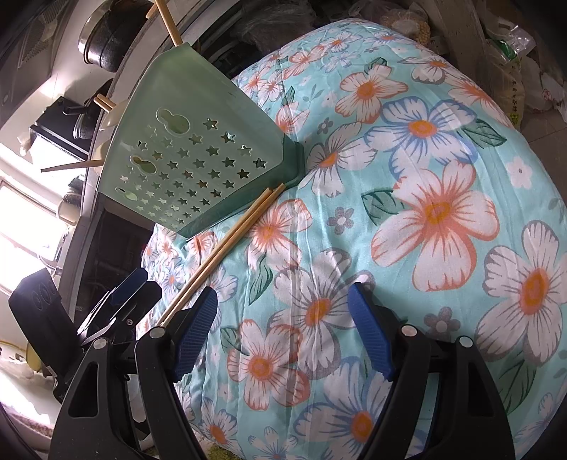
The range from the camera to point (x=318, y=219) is 14.3 centimetres.
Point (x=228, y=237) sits 19.4 centimetres from the camera.
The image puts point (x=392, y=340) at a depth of 6.6 centimetres.
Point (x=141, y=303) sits 14.0 centimetres from the camera.
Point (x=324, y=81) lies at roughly 18.2 centimetres from the camera.
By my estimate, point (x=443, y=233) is 8.5 centimetres from the camera.
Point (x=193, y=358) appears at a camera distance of 7.6 centimetres.
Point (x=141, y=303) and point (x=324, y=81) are 26.6 centimetres apart.
